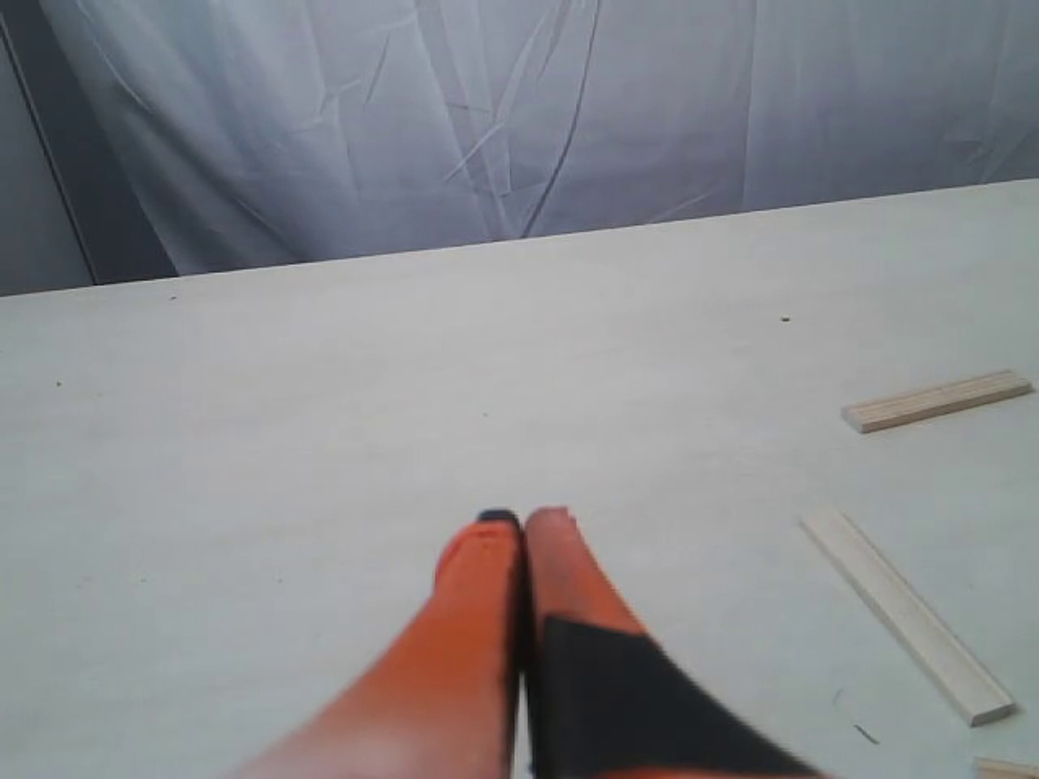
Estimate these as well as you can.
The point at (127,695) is 0.0 cm above the table.
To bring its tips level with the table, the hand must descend 18.1 cm.
